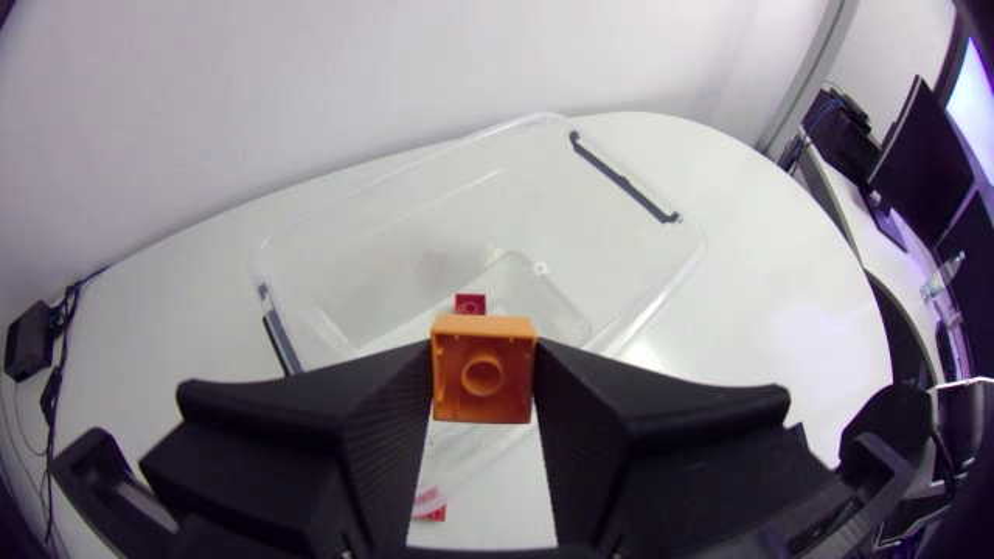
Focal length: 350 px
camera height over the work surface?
34.3 cm
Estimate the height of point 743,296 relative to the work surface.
0.0 cm
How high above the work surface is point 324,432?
29.7 cm
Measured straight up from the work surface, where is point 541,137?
15.8 cm
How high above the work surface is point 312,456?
29.3 cm
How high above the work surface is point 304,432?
29.7 cm
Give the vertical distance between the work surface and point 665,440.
30.0 cm
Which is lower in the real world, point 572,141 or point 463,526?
point 463,526
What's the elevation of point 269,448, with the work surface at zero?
29.3 cm
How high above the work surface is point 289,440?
29.5 cm
